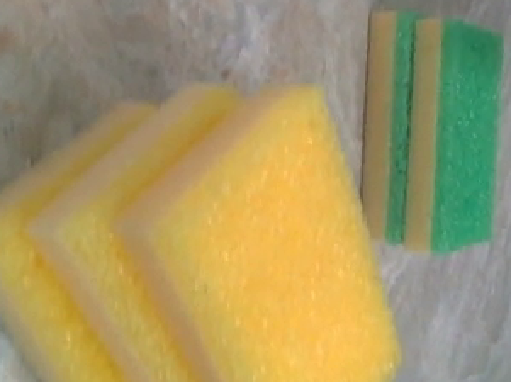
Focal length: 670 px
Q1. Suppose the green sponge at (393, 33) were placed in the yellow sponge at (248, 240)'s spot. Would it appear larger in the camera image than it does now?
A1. Yes.

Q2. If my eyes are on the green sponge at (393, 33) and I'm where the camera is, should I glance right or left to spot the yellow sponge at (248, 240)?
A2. Left.

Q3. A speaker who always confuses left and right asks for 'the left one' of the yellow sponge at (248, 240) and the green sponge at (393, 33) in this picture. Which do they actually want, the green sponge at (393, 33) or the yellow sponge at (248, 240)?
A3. The green sponge.

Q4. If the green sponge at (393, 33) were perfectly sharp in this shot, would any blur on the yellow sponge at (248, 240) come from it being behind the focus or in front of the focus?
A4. In front of the focus.

